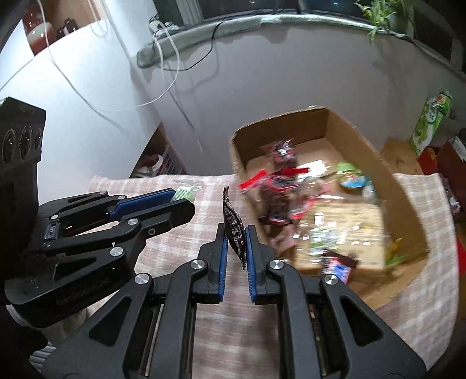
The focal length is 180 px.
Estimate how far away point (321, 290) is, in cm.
6.4
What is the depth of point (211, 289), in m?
0.070
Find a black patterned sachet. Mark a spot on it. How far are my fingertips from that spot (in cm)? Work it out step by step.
Where the fingertips would meet: pixel (235, 233), depth ~ 12.9 cm
Black patterned sachet: pixel (233, 224), depth ~ 11.5 cm
Ahead = object depth - fingertip depth = 11.5 - 12.9 = -1.4 cm
Right of the fingertips ~ -0.2 cm
Down from the fingertips ~ -1.1 cm
Distance = sqrt(ahead**2 + right**2 + down**2) = sqrt((-1.4)**2 + (-0.2)**2 + (-1.1)**2) = 1.8 cm
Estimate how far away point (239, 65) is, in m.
0.455
